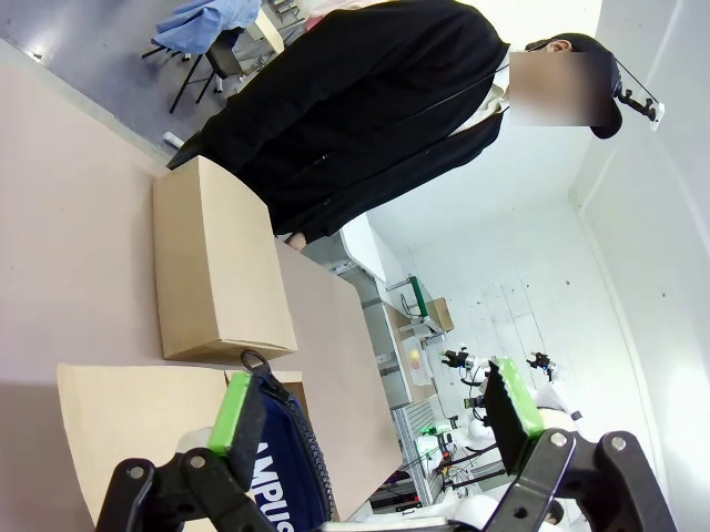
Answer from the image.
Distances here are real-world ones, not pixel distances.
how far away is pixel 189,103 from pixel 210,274 219.0 cm
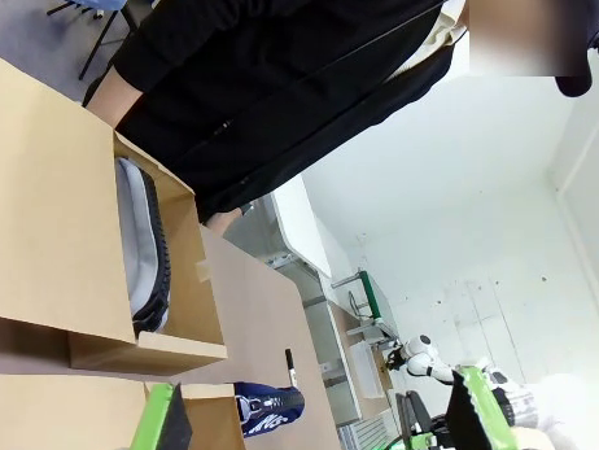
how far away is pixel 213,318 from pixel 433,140 288.3 cm
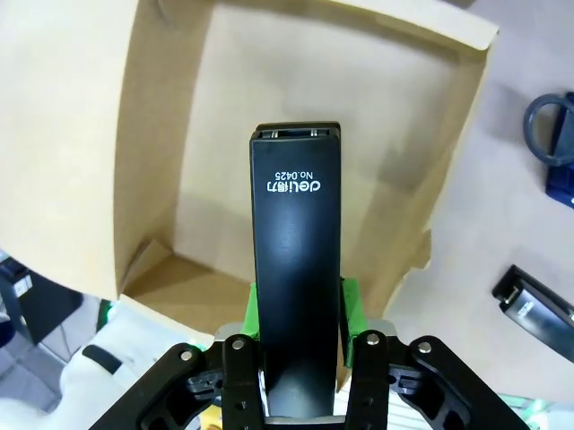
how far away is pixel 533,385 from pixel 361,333 34.0 cm
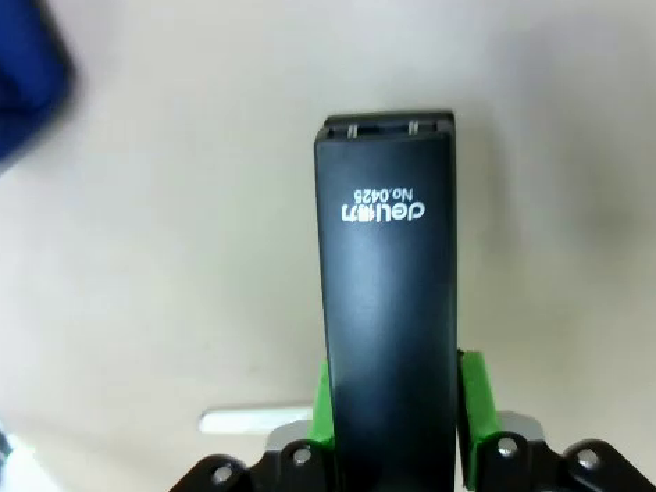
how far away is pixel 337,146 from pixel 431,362 4.8 cm
